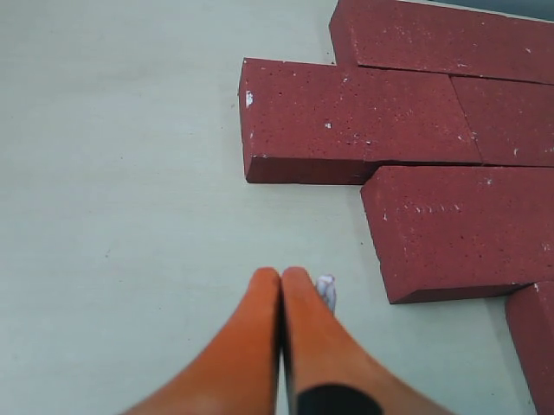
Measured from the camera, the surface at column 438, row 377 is 370 mm away.
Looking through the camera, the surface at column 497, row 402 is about 371 mm away.
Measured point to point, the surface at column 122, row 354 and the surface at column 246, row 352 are 286 mm apart.
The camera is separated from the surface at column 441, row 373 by 372 mm.
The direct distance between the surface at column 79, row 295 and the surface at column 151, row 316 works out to 57 mm.
